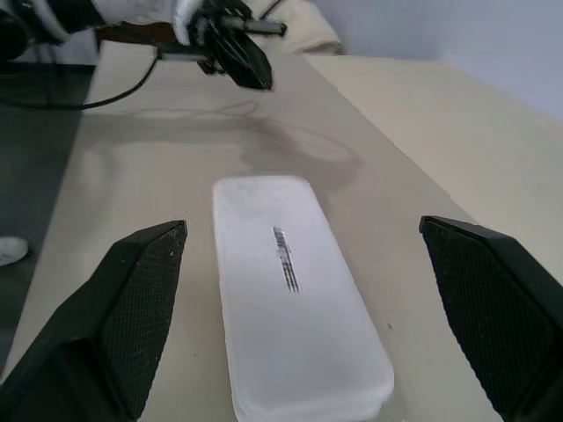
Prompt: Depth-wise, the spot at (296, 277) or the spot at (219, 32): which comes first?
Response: the spot at (296, 277)

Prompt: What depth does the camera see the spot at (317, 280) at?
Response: 0.252 m

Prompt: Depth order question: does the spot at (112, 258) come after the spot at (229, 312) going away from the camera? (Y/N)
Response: N

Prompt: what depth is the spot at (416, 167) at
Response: 0.447 m

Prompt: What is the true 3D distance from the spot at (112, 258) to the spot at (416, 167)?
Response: 0.438 m

